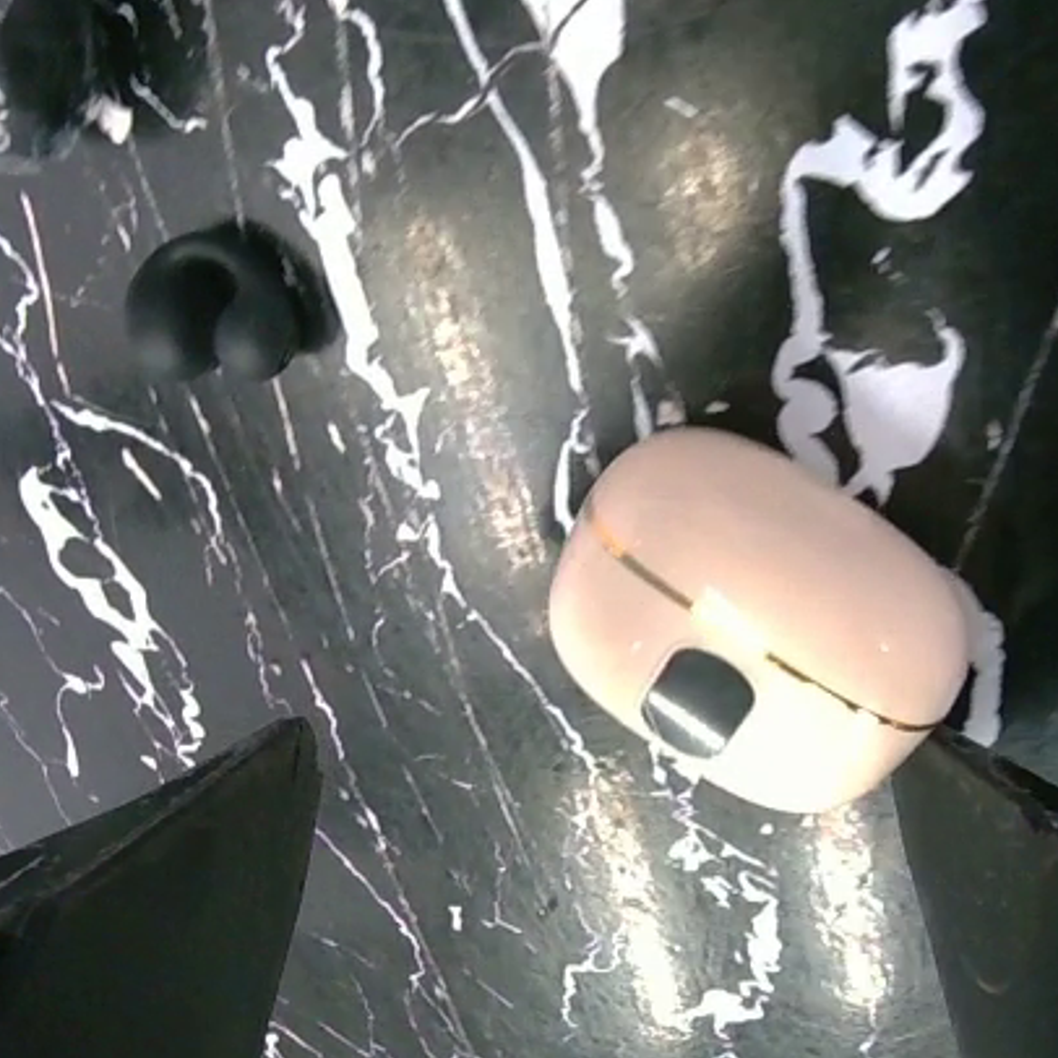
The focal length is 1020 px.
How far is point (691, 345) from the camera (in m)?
0.133
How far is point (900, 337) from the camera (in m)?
0.122
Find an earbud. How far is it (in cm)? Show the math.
Position in the image: (212, 298)
Endpoints: (126, 302), (300, 302)
Size in pixels = 300 - 126 = 174 px
Actual size ≈ 2.6 cm
Distance from the camera = focal length × actual size / size in pixels = 1020 × 2.6 / 174 = 15.2 cm
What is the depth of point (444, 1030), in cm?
25.7
